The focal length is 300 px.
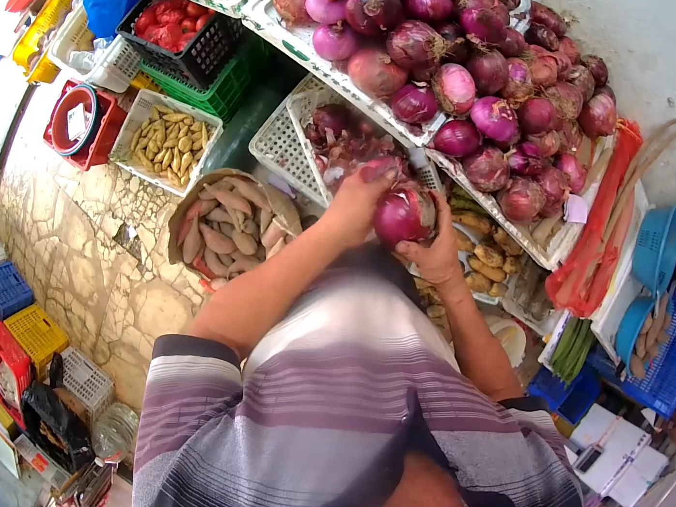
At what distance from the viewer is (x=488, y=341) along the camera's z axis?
0.410 metres

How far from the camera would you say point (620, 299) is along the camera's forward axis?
0.719 meters

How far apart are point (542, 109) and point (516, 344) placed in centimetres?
124.8

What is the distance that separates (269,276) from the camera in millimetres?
379

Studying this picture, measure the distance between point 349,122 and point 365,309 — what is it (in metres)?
0.700

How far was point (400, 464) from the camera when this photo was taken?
160 mm

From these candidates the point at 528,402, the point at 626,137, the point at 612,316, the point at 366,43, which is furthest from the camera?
the point at 612,316

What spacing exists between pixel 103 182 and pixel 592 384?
335.3 cm

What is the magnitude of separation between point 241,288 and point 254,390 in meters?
0.158

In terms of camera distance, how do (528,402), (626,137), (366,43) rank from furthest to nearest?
(626,137) → (366,43) → (528,402)

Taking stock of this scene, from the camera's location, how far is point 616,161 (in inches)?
22.35

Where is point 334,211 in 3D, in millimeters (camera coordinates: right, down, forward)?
(-5, -57, 406)

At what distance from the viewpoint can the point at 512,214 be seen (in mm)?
521

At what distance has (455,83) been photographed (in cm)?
42.3

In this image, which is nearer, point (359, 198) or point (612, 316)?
point (359, 198)

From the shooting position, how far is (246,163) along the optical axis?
1.154 metres

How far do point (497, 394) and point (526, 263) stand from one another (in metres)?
1.007

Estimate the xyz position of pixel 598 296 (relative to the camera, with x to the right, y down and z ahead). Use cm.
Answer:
(82.1, 15.1, 66.9)

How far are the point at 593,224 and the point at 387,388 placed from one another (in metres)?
0.794

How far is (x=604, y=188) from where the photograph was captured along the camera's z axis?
22.96 inches

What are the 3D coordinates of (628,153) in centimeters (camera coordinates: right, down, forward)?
(88.7, -30.1, 54.1)

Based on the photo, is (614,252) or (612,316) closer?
(614,252)

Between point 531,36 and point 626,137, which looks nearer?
point 531,36
